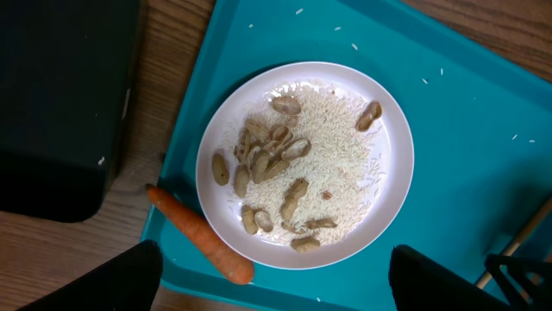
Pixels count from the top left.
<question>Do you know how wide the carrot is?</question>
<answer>21 millimeters</answer>
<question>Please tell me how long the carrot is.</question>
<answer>124 millimeters</answer>
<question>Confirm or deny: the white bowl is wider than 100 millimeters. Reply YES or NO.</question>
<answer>YES</answer>
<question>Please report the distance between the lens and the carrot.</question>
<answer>245 millimeters</answer>
